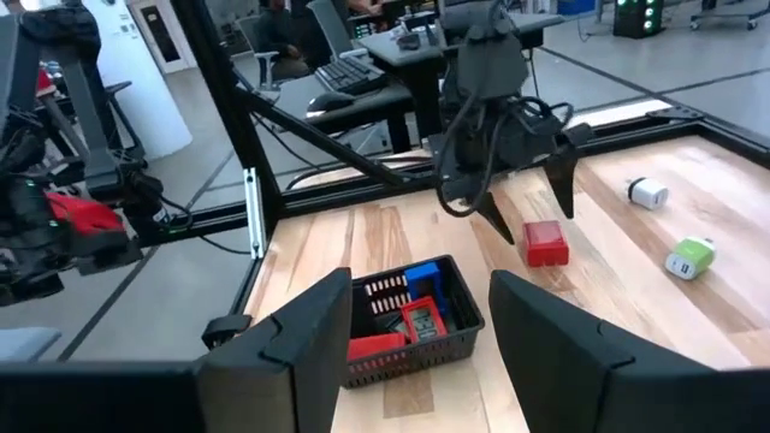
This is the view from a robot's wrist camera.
<question>Forward distance along the gripper's pointing direction, fingertips to the red block at column 546, row 247 in inches? Digits only.</question>
<answer>12.4</answer>
<question>sideways + vertical offset from gripper axis to the basket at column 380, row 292
Measure in inches. Digits only. Use signs: + is right and down.</question>
<answer>-0.6, 6.9</answer>
<question>What lateral correction lines the TCP up with the red block at column 546, row 247 in inches? Digits only. Positive means right.</question>
<answer>6.9</answer>
